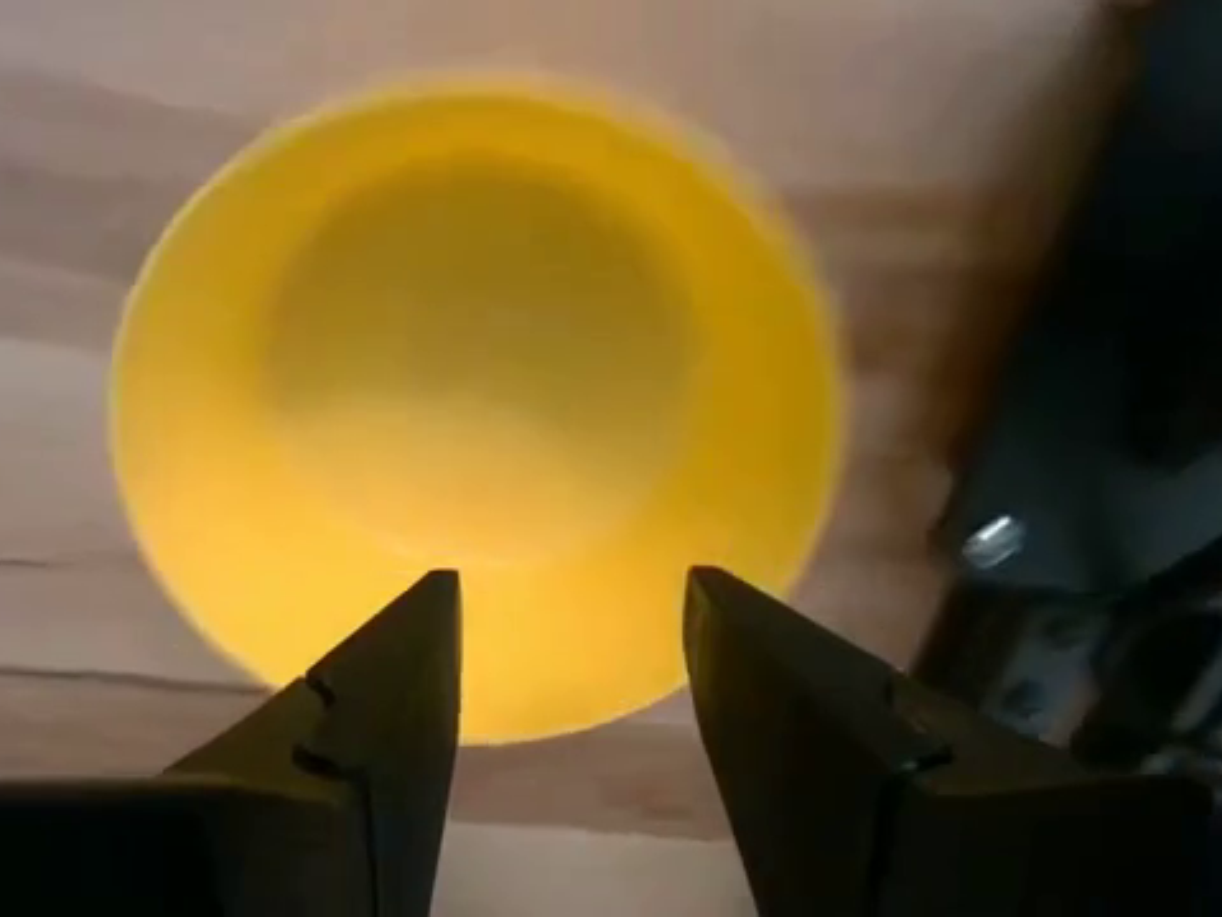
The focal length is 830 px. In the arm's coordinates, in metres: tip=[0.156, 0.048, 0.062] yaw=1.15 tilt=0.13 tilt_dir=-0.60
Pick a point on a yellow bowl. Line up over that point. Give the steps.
Yellow bowl: pixel (474, 342)
Where the gripper would land: (561, 379)
Offset right in the picture ~ -0.019 m
Offset up in the picture ~ 0.008 m
Picture right, in the arm's axes = (cos(yaw), sin(yaw)) = (cos(1.15), sin(1.15)) = (0.408, 0.913)
Picture up, in the arm's axes = (-sin(yaw), cos(yaw)) = (-0.913, 0.408)
Move = offset right * picture right + offset up * picture up = -0.019 * (0.408, 0.913) + 0.008 * (-0.913, 0.408) = (-0.015, -0.014) m
New position = tip + move = (0.156, 0.048) + (-0.015, -0.014) = (0.141, 0.034) m
Length of the move = sqrt((-0.015)**2 + (-0.014)**2) = 0.021 m
Already lined up (within 0.02 m)? 0.021 >= 0.02, so no
